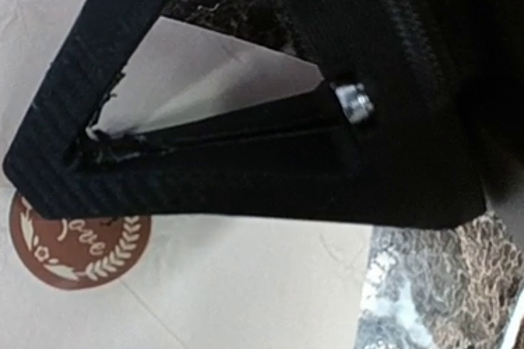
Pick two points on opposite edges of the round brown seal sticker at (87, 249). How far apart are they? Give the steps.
Real size: about 2.7 cm
Edge pixels: (11, 236), (138, 259)
Size in pixels = sqrt((138 - 11)^2 + (259 - 236)^2) = 129 px
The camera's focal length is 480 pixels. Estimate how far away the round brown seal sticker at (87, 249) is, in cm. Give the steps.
Distance = focal length * real size / size in pixels = 480 * 2.7 / 129 = 10.0 cm
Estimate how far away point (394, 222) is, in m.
0.067
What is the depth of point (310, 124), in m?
0.081
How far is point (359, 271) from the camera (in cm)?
11.1
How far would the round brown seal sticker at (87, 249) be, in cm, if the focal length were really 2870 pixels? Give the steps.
Distance = focal length * real size / size in pixels = 2870 * 2.7 / 129 = 60.1 cm
